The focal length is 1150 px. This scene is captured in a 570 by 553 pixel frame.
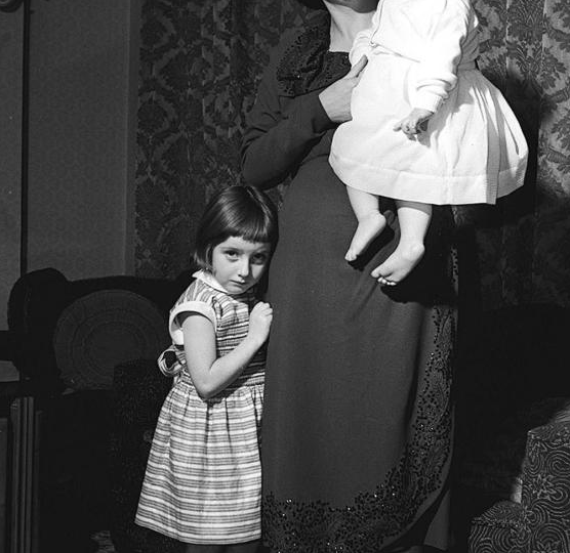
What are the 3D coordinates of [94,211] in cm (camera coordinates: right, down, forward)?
(-93, -32, 559)

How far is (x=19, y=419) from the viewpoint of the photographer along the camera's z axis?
2776 mm

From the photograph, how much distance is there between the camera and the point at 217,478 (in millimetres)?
2261

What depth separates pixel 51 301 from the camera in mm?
4489

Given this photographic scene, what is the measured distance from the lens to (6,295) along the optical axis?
5278mm

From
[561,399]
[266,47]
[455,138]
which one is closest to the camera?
[455,138]

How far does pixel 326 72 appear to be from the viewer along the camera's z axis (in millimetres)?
2299

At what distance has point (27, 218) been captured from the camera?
537 cm

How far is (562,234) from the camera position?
3352 millimetres

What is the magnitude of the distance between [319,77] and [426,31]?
376 mm

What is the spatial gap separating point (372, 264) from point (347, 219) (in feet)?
0.33

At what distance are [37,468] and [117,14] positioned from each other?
3329 mm

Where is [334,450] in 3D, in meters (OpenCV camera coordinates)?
(0.09, 0.32, 2.12)

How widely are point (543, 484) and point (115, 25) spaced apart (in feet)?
13.4

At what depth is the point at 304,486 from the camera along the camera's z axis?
83.9 inches

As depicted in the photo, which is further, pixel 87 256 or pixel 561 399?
pixel 87 256

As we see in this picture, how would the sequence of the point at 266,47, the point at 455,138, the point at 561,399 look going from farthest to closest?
the point at 266,47
the point at 561,399
the point at 455,138

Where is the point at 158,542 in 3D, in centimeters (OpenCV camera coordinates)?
(-33, 69, 296)

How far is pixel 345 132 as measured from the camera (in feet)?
6.79

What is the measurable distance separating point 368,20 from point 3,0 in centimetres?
331

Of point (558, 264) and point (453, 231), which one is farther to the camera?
point (558, 264)

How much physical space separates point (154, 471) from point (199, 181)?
9.26ft

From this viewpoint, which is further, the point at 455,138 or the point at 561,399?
the point at 561,399
